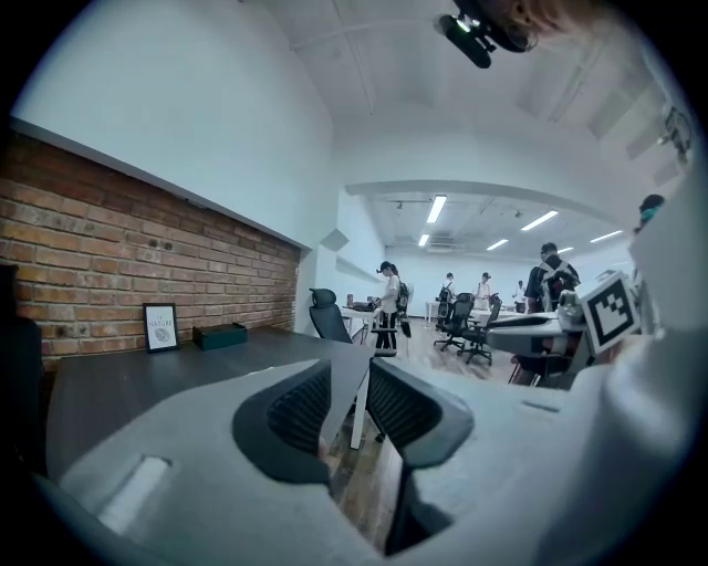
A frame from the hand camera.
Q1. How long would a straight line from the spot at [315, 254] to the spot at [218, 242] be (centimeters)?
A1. roughly 81.5 centimeters

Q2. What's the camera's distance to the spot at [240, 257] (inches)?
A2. roughly 35.6 inches

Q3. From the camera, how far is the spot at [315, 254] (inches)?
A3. roughly 57.6 inches

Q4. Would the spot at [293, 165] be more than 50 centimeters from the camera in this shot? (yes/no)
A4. yes

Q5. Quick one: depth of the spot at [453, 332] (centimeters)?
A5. roughly 285.8 centimeters

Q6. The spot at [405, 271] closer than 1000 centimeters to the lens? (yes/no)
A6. yes

